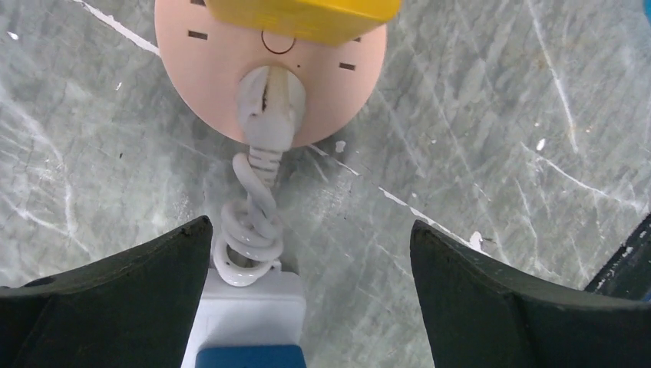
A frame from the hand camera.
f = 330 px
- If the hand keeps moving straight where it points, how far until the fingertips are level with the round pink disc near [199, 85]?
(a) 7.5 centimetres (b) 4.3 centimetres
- (b) 4.3 centimetres
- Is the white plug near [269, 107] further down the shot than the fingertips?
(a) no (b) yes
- (a) no
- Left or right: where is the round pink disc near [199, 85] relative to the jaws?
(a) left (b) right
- (a) left
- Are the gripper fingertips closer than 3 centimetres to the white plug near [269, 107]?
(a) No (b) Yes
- (a) No
